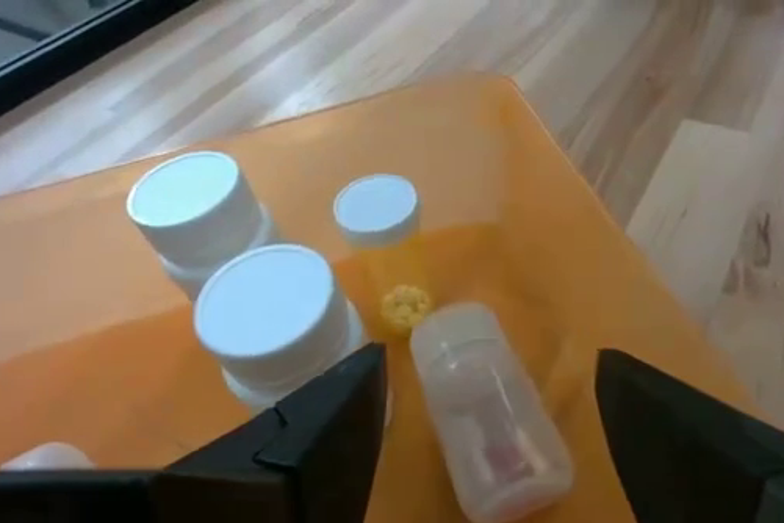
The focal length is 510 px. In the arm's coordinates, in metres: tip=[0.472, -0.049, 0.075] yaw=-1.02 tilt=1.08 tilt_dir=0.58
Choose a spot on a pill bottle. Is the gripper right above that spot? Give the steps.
Pill bottle: at (506, 456)
Where the gripper would land: (501, 472)
Gap right in the picture: about 0.002 m
Gap up in the picture: about 0.005 m
Picture right, in the arm's axes = (cos(yaw), sin(yaw)) = (cos(-1.02), sin(-1.02)) = (0.523, -0.852)
Picture up, in the arm's axes = (-sin(yaw), cos(yaw)) = (0.852, 0.523)
Move = gap right * picture right + gap up * picture up = 0.002 * (0.523, -0.852) + 0.005 * (0.852, 0.523) = (0.005, 0.001) m
Target = tip + move = (0.472, -0.049) + (0.005, 0.001) = (0.477, -0.048) m
Distance to move = sqrt(0.005^2 + 0.001^2) = 0.005 m
Lined up (within 0.02 m)? 0.005 < 0.02, so yes
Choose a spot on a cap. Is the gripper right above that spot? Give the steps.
Cap: at (377, 205)
Where the gripper would land: (501, 472)
Gap right in the picture: about -0.036 m
Gap up in the picture: about 0.073 m
Picture right, in the arm's axes = (cos(yaw), sin(yaw)) = (cos(-1.02), sin(-1.02)) = (0.523, -0.852)
Picture up, in the arm's axes = (-sin(yaw), cos(yaw)) = (0.852, 0.523)
Move = gap right * picture right + gap up * picture up = -0.036 * (0.523, -0.852) + 0.073 * (0.852, 0.523) = (0.043, 0.069) m
Target = tip + move = (0.472, -0.049) + (0.043, 0.069) = (0.515, 0.020) m
Distance to move = sqrt(0.043^2 + 0.069^2) = 0.081 m
Lined up (within 0.02 m)? 0.081 >= 0.02, so no
